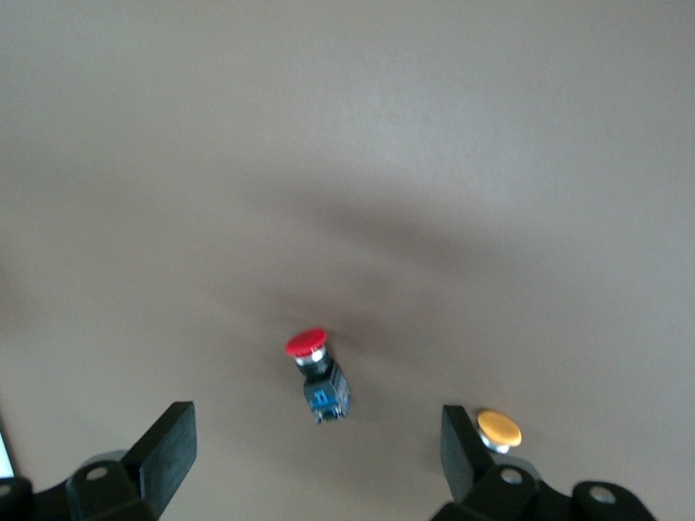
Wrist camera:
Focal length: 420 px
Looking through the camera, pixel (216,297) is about 40 cm away.
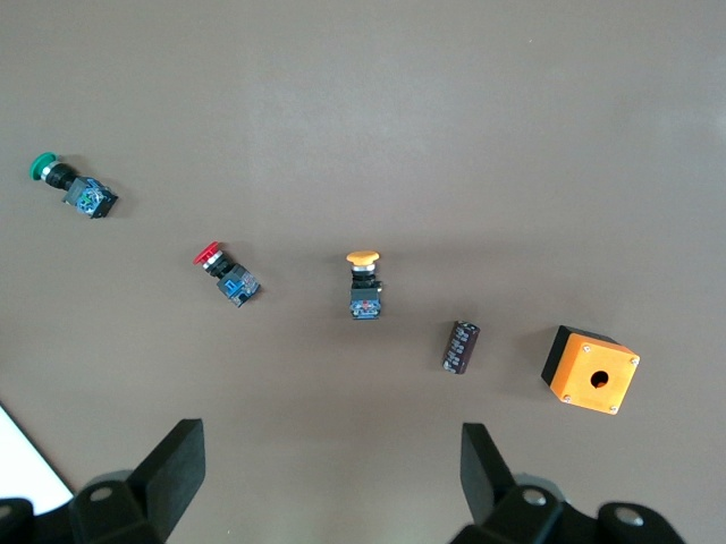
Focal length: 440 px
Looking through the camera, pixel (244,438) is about 60 cm away.
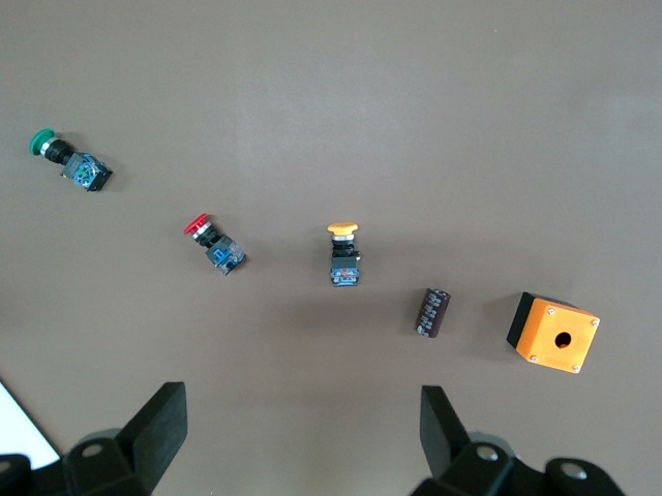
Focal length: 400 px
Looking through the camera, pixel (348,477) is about 61 cm away.
